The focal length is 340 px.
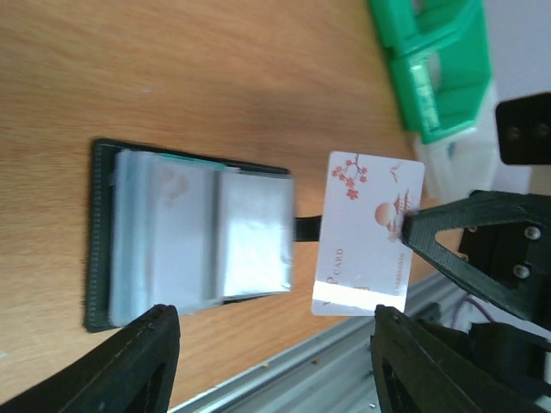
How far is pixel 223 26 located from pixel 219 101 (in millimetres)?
55

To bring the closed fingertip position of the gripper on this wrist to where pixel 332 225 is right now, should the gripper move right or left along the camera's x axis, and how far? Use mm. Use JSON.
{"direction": "right", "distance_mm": 30}

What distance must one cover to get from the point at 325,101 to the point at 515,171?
1.664 ft

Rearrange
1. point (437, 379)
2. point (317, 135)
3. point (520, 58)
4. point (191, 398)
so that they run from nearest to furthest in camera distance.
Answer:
point (437, 379) < point (191, 398) < point (317, 135) < point (520, 58)

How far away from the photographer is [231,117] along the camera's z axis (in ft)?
0.810

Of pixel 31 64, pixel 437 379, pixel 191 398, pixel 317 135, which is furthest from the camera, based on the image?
pixel 317 135

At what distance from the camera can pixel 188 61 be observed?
0.221m

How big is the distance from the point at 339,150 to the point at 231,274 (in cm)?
18.3

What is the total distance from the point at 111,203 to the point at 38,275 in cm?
4.8

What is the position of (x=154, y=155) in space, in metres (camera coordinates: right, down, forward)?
(-0.067, -0.027, 0.190)

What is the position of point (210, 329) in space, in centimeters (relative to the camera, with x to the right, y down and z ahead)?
(-4.4, 8.8, 23.6)

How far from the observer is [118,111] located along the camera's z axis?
18.9 cm

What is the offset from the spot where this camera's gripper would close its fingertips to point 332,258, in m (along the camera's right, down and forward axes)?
(0.031, -0.005, 0.081)

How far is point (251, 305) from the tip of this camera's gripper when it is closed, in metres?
0.176

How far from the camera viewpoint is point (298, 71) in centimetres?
30.1

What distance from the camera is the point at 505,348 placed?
0.382 meters

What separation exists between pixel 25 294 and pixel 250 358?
164mm

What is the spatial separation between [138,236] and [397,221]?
0.141 m

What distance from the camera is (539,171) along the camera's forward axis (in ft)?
0.687

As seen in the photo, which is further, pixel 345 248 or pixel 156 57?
pixel 156 57

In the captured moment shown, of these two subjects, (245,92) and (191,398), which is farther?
(245,92)

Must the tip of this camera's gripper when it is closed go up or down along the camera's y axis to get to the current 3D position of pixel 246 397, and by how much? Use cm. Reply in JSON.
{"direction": "down", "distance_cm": 12.7}

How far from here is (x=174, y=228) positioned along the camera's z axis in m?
0.199

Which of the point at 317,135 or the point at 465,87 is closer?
the point at 317,135

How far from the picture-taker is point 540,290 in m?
0.173

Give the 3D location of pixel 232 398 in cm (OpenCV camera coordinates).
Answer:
(-3.2, 15.5, 26.6)

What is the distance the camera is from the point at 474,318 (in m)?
0.712
